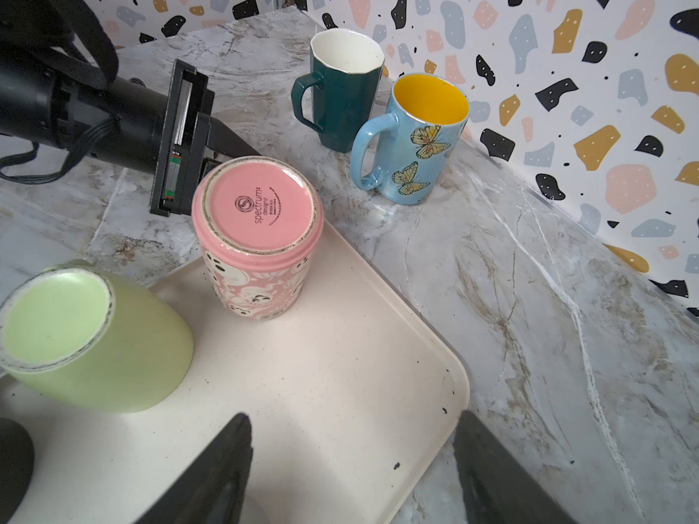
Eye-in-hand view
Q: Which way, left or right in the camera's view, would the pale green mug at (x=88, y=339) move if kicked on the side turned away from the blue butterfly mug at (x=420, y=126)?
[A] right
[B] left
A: [A] right
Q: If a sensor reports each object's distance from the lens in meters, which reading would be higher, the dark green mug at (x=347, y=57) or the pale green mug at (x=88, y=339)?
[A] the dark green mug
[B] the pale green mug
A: [A] the dark green mug
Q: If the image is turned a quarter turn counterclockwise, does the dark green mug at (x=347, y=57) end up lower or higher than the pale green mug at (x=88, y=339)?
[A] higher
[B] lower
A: [A] higher
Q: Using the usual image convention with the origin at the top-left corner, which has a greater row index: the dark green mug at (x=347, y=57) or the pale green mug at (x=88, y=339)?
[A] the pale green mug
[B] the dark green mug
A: [A] the pale green mug
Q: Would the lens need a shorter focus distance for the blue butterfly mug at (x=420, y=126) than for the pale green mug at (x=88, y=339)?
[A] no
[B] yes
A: [A] no
